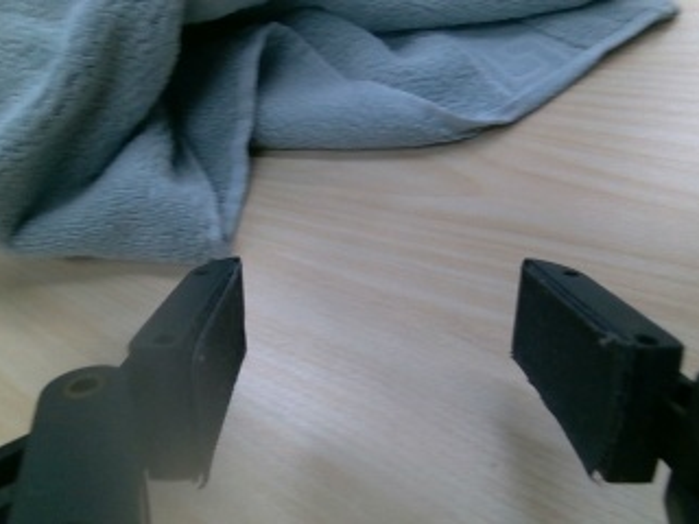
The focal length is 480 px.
Query: What's the distance to the surface at 619,156 from the camera position? In inches, please.
Result: I'd estimate 6.7 inches.
Query: Camera-to-surface at 505,143 range? In inches, please.
Result: Roughly 7.4 inches.
Query: Which is more close to camera, the surface at 195,291 or the surface at 53,453?
Result: The closer one is the surface at 53,453.
Query: the depth at the surface at 22,361? In inches, please.
Result: Looks like 6.7 inches.
Query: Say the depth of the surface at 625,287. In inches, please.
Result: Roughly 5.6 inches from the viewpoint.
